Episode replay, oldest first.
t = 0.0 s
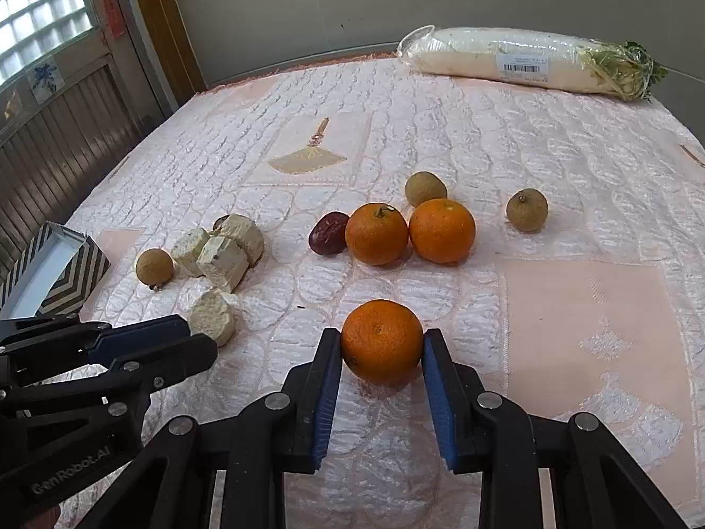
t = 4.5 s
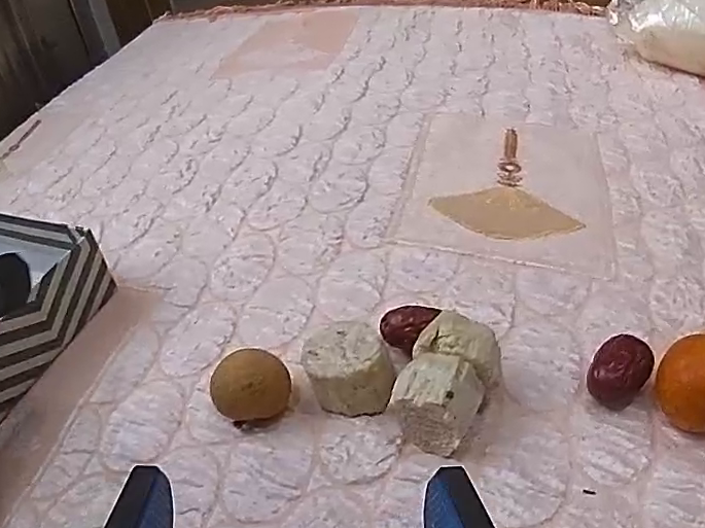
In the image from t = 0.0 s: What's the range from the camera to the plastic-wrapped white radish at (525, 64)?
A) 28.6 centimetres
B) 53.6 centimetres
A)
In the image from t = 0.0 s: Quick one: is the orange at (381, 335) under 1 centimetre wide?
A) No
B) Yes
A)
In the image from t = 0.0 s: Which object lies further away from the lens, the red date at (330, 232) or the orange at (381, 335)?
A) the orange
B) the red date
B)
